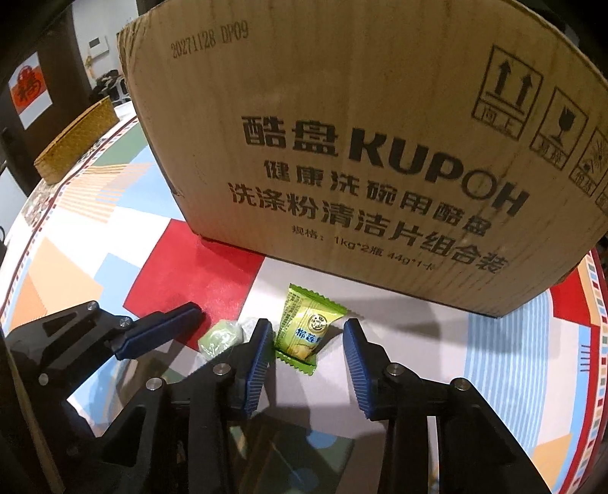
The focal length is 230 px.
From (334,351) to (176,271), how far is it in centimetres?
12.1

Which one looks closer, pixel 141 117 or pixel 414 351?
pixel 141 117

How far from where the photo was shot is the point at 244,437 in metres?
0.098

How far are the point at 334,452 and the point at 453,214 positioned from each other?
12.6 centimetres

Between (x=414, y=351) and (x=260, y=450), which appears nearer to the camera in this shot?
(x=260, y=450)

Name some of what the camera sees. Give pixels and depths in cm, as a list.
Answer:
- green snack packet (304, 331): 11.3 cm

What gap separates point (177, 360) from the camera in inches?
4.72

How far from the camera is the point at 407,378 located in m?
0.071

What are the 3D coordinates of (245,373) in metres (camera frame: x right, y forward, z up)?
(-0.023, 0.076, -0.041)

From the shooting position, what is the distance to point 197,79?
0.184 ft

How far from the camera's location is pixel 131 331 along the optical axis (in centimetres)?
9.2

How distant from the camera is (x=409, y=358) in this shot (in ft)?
0.387

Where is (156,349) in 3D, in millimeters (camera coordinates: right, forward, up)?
(-99, 123, -57)

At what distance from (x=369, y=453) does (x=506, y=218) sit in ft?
0.422

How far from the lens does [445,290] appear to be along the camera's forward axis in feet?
0.372

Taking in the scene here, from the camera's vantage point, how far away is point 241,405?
0.210 ft

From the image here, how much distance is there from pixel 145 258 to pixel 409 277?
0.627 feet

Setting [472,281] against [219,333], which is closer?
[472,281]
